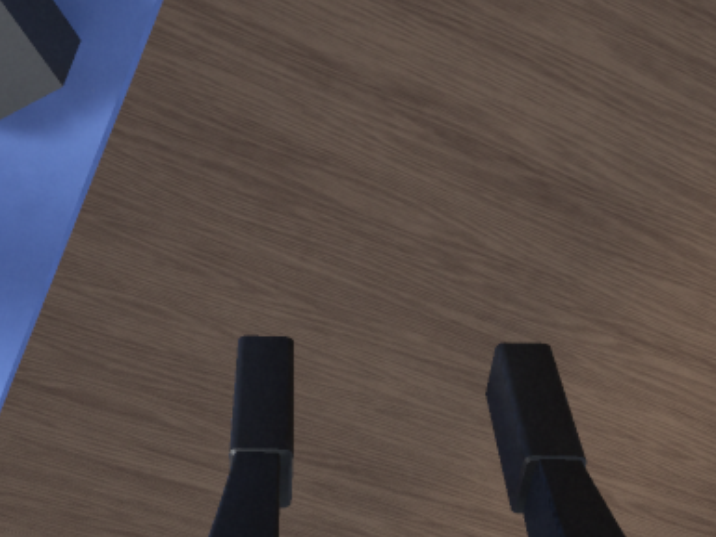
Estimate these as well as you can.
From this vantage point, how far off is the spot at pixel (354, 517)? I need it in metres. 1.67 m
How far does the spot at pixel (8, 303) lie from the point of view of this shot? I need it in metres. 0.33 m
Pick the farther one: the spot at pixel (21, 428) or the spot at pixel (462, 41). the spot at pixel (21, 428)
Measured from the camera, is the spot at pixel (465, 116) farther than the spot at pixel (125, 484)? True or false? false
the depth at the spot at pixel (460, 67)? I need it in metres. 1.18 m
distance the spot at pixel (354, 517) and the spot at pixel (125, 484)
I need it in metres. 0.40 m
